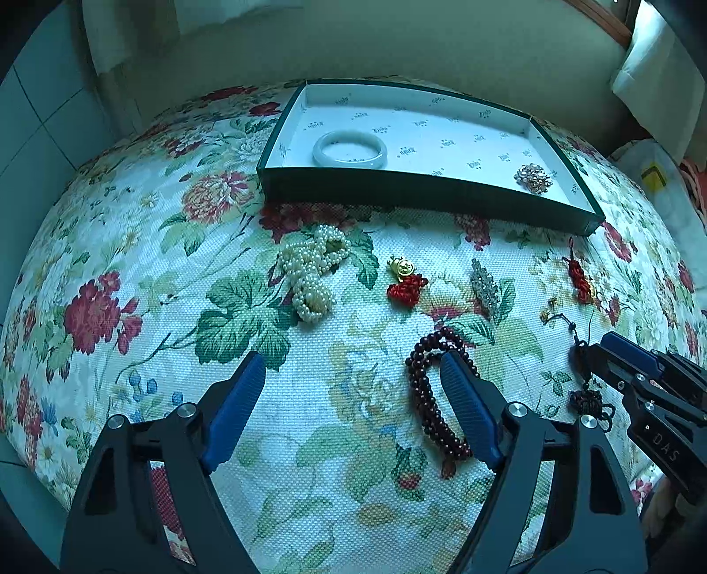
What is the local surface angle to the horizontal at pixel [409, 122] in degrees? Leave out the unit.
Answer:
1
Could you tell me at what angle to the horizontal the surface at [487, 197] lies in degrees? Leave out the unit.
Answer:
85
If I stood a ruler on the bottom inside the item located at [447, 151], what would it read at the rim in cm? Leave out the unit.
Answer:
3.4
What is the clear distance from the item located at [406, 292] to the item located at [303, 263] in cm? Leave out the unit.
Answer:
3.0
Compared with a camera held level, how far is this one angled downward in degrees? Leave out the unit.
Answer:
61
